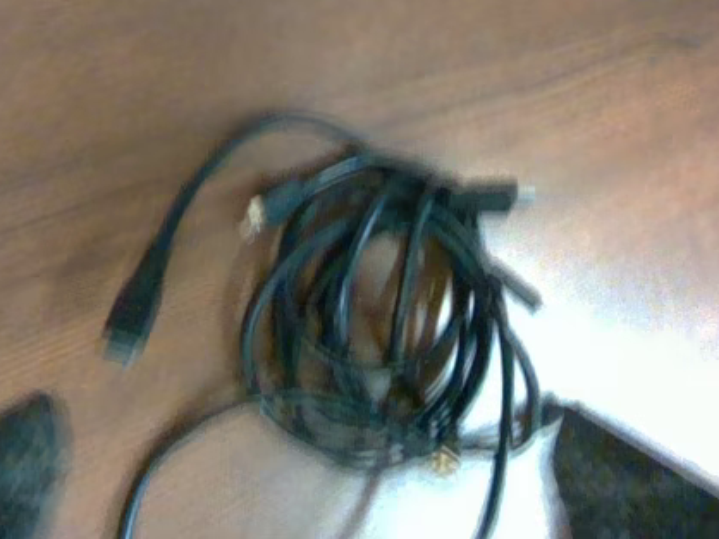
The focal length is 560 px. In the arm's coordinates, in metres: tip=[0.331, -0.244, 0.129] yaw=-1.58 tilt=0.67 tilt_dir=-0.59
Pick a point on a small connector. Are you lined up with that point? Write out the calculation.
Small connector: pixel (129, 322)
Going straight down, the gripper lands at: (171, 342)
Gap right in the picture ≈ -0.018 m
Gap up in the picture ≈ 0.010 m
Picture right, in the arm's axes = (cos(yaw), sin(yaw)) = (cos(-1.58), sin(-1.58)) = (-0.009, -1.000)
Picture up, in the arm's axes = (-sin(yaw), cos(yaw)) = (1.000, -0.009)
Move = gap right × picture right + gap up × picture up = -0.018 × (-0.009, -1.000) + 0.010 × (1.000, -0.009) = (0.010, 0.018) m
Goal = tip + move = (0.331, -0.244) + (0.010, 0.018) = (0.341, -0.226) m
Distance to move = √(0.010² + 0.018²) = 0.021 m
Lined up (within 0.02 m)? 0.021 ≥ 0.02, so no
